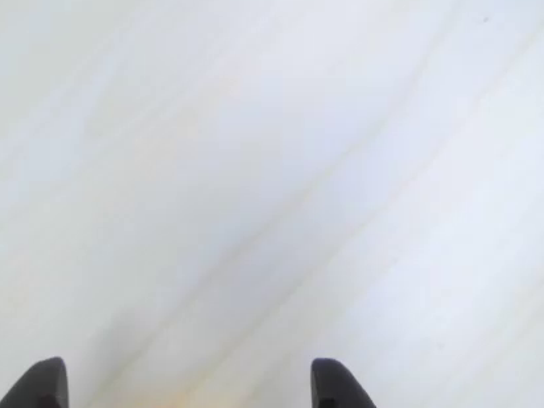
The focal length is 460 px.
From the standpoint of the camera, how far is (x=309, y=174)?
0.160 m

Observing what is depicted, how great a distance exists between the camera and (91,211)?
0.157 metres

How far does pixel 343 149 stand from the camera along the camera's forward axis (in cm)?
16.4

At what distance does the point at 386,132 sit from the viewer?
166mm
